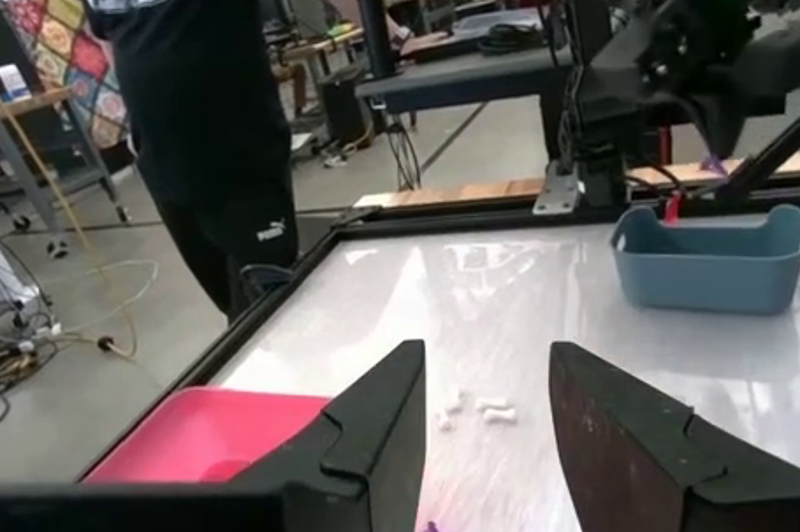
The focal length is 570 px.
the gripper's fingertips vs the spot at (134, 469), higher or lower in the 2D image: Higher
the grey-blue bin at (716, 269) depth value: 46 cm
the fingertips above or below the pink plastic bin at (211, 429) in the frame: Above
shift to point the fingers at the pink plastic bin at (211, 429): Left by 19 cm; down by 21 cm
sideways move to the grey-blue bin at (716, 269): Right by 21 cm
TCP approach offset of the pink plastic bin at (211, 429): 27 cm
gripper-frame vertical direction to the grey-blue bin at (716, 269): Down
